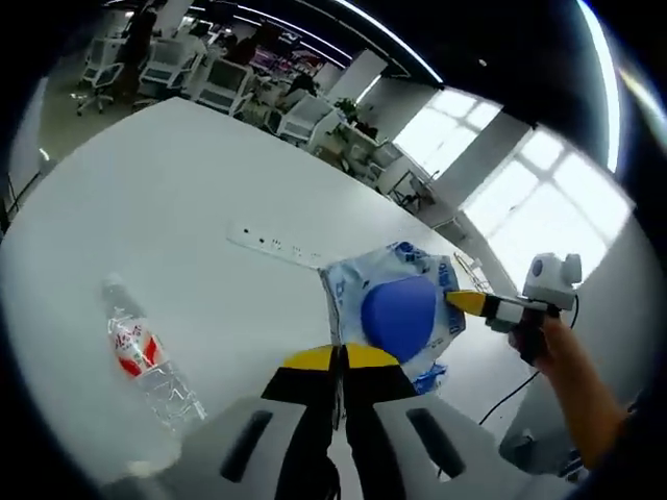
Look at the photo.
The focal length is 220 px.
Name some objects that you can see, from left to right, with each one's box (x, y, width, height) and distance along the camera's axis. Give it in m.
1. white office chair: [193, 59, 60, 57]; 1.435 m
2. white office chair: [265, 94, 71, 50]; 2.051 m
3. green potted plant: [335, 98, 24, 26]; 2.944 m
4. white office chair: [341, 144, 44, 45]; 3.020 m

